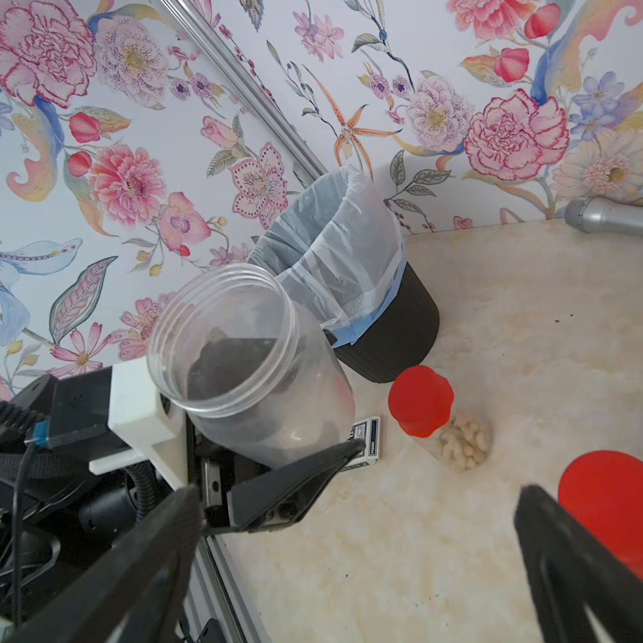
The sideways direction that takes the gripper away from the red lid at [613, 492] is left.
The horizontal direction the jar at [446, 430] must move in the image to reach the red lid is right.
Against the jar, in depth from the camera, the red lid is closer.
